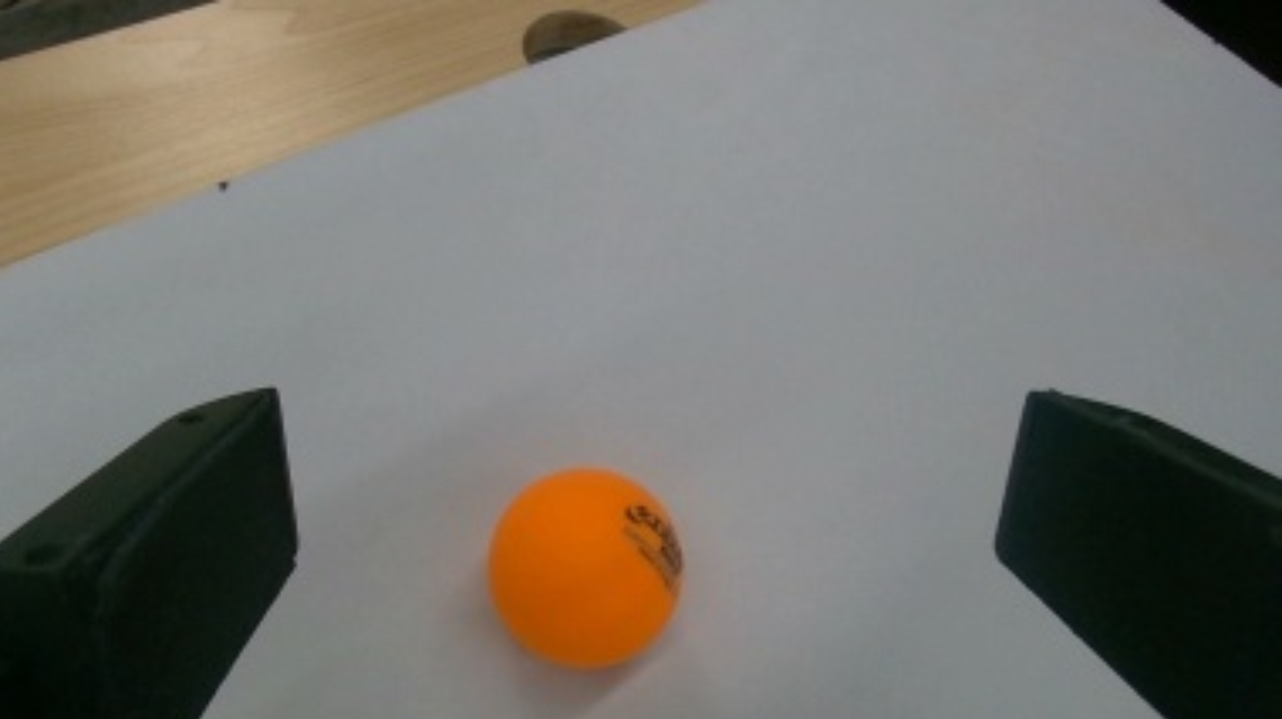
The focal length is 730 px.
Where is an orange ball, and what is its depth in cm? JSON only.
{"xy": [585, 565], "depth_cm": 13.6}
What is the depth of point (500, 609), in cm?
14.7
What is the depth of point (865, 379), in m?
0.210
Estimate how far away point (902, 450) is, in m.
0.201
